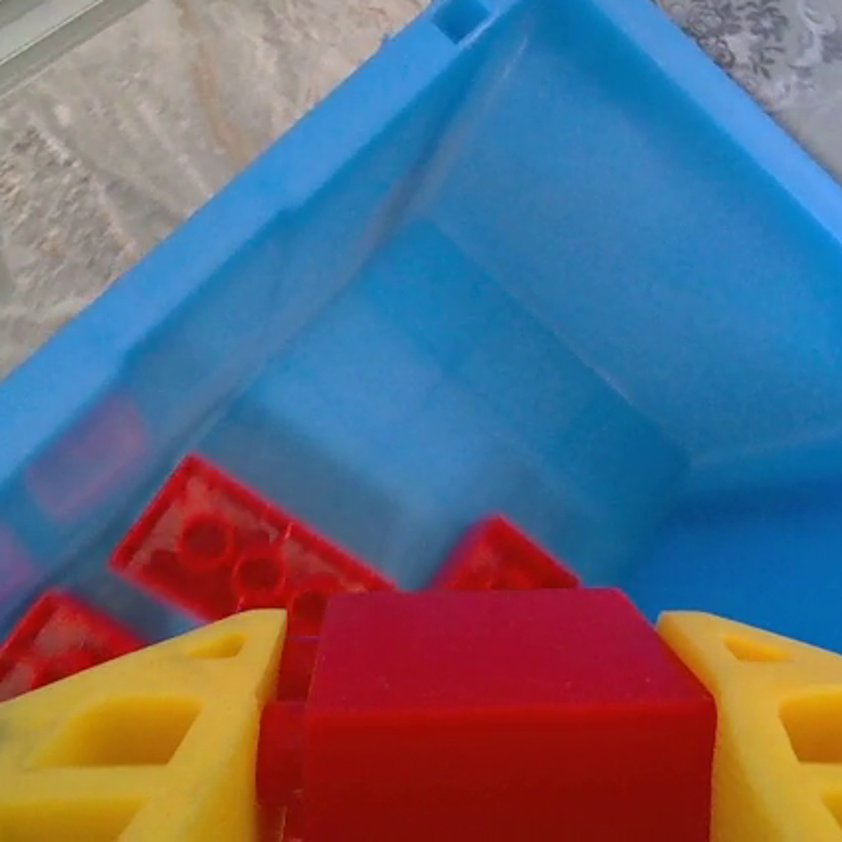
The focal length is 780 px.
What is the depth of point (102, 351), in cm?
11.2
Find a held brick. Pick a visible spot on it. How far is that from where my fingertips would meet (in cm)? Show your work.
Where the fingertips would meet: at (480, 660), depth ≈ 9.3 cm
Held brick: at (502, 692), depth ≈ 6.8 cm
Ahead = object depth - fingertip depth = 6.8 - 9.3 = -2.5 cm
Right of the fingertips ≈ 0.2 cm
Down from the fingertips ≈ -0.7 cm
Distance = sqrt(ahead^2 + right^2 + down^2) = sqrt((-2.5)^2 + 0.2^2 + (-0.7)^2) = 2.6 cm
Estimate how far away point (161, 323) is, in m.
0.117
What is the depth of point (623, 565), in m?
0.247
